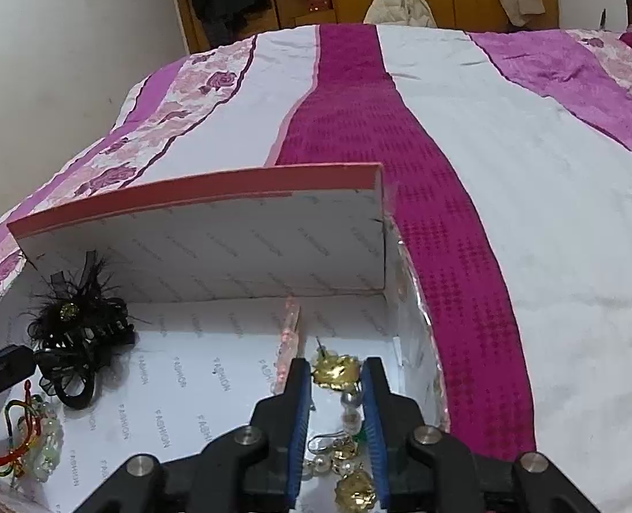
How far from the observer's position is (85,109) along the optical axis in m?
1.69

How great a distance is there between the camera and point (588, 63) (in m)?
0.69

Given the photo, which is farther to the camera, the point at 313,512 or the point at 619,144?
the point at 619,144

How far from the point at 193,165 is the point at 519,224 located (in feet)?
1.23

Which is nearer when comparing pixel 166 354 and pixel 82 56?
pixel 166 354

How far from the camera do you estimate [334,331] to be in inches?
7.30

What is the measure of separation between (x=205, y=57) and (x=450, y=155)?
3.343 feet

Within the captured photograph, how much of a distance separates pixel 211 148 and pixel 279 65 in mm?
561

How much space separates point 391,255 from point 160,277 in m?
0.14

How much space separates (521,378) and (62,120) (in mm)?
2228

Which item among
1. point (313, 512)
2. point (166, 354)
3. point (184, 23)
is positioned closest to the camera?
point (313, 512)

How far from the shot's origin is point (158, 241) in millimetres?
193

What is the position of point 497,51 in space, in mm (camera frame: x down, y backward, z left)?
(-575, -762, -487)

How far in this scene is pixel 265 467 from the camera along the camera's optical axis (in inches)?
2.64

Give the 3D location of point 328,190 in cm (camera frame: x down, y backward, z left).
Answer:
(-2.9, -15.6, -0.5)

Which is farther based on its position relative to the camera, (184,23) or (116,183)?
(184,23)

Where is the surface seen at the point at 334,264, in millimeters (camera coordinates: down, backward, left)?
(4, -190, -10)

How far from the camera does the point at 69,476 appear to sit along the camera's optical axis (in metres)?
0.13

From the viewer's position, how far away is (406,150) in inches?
14.18

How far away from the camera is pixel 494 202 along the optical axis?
250mm

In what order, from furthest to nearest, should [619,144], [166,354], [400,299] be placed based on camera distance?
[619,144]
[166,354]
[400,299]

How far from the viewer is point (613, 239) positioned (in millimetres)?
192

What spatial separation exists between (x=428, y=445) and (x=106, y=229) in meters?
0.20
